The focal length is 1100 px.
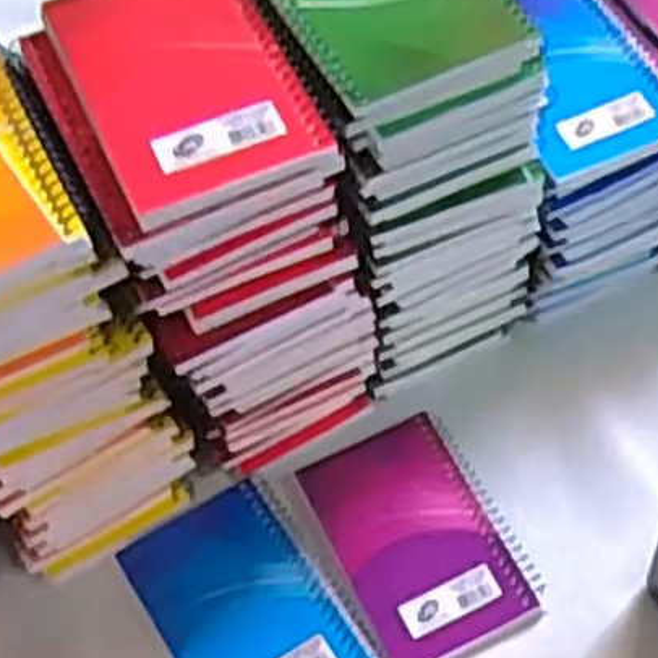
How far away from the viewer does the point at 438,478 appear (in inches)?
23.18

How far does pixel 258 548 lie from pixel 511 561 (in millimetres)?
132

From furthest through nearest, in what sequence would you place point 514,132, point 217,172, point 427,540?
point 427,540 → point 514,132 → point 217,172

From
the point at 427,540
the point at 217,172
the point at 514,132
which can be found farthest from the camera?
the point at 427,540

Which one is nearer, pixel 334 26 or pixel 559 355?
pixel 334 26

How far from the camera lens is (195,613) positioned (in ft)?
1.822

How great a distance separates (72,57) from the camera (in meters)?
0.498

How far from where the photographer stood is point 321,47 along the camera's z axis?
47.6 cm

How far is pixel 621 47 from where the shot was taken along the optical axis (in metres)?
0.616

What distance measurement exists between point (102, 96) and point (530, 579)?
29.8cm

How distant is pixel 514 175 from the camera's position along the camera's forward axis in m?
0.521

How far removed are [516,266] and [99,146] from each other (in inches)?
8.96

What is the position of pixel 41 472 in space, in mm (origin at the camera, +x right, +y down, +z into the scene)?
(-138, 71, 556)

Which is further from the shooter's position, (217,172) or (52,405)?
(52,405)

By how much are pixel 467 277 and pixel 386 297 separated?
50 mm

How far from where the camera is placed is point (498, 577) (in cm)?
54.8

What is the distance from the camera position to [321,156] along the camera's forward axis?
0.455 meters

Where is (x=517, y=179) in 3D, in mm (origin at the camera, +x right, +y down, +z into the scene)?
(89, -69, 522)

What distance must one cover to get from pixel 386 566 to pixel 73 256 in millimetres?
227

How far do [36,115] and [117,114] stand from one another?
0.042 meters

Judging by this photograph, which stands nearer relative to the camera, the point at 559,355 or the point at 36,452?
the point at 36,452

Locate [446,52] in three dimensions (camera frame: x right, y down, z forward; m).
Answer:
(0.049, -0.111, 0.467)

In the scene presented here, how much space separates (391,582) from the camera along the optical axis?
556mm
